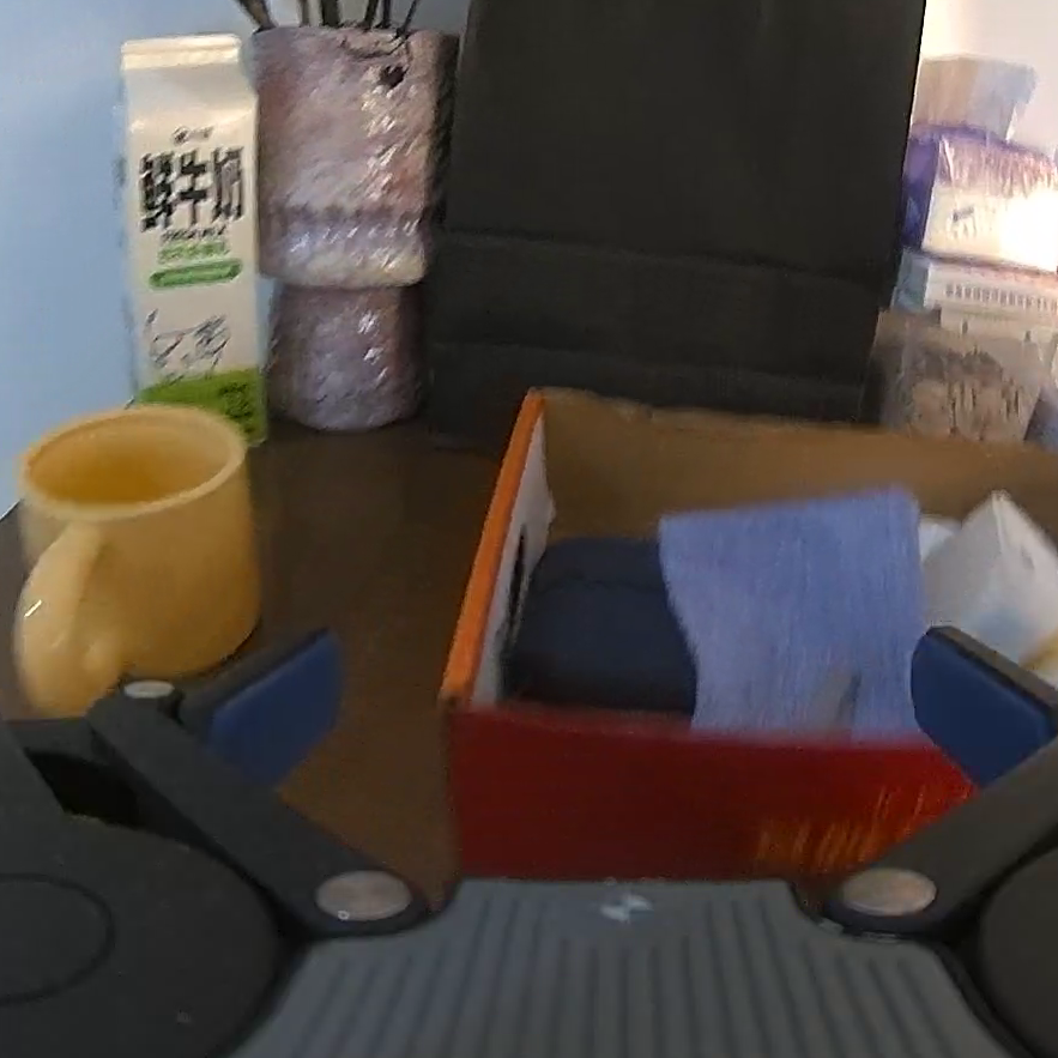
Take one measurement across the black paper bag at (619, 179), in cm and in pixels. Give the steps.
Physical size ≈ 26.2 cm
Opposite edges: (440, 161), (903, 208)
Apparent size = √((903 − 440)² + (208 − 161)²) = 465 px
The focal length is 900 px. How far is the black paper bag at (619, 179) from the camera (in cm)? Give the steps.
Depth = focal length × physical size / apparent size = 900 × 26.2 / 465 = 50.7 cm
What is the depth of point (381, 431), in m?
0.54
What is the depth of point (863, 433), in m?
0.43
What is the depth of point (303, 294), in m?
0.51
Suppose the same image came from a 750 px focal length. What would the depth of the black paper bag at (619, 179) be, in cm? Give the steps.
Depth = focal length × physical size / apparent size = 750 × 26.2 / 465 = 42.3 cm
